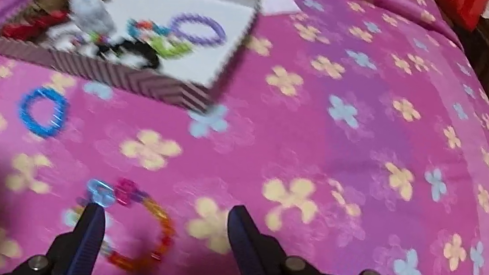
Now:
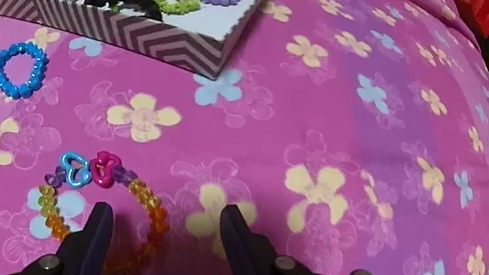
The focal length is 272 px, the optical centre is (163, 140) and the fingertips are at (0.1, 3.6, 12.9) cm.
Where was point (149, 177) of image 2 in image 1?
[158, 196]
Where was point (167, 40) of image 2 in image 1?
[166, 86]
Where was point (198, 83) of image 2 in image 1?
[192, 118]
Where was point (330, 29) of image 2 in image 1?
[306, 56]
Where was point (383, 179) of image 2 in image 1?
[350, 185]
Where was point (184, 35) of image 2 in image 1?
[179, 83]
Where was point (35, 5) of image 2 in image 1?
[51, 54]
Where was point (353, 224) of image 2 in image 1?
[323, 222]
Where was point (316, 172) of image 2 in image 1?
[289, 184]
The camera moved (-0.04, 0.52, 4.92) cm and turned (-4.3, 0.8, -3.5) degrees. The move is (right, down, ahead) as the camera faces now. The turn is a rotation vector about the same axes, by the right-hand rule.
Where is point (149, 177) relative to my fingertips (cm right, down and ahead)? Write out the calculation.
In image 1: (158, 196)
Lens distortion: small
Corrected for the turn = (158, 196) rotated by (4.3, -0.8, 3.5) degrees = (152, 175)
Shift in x = 152 - 149 = 3 px, too small to triangulate
Depth ≈ 15.3 cm
Right of the camera = (x - centre x) * depth / focal length = (149 - 163) * 15.3 / 272 = -0.8 cm
Down from the camera = (y - centre y) * depth / focal length = (177 - 140) * 15.3 / 272 = 2.1 cm
Offset = (right, down, depth) - fingertips = (-0.8, 2.1, 15.3) - (0.1, 3.6, 12.9) = (-0.9, -1.5, 2.4) cm
Is that point where the fingertips would close? no
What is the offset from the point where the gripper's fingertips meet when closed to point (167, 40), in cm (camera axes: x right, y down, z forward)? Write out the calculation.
In image 1: (166, 86)
Lens distortion: too large to triangulate
Depth ≈ 17.7 cm
Right of the camera ≈ 0.3 cm
Down from the camera ≈ -6.9 cm
Offset = (right, down, depth) - fingertips = (0.3, -6.9, 17.7) - (0.1, 3.6, 12.9) = (0.2, -10.5, 4.8) cm
Is that point where the fingertips would close? no
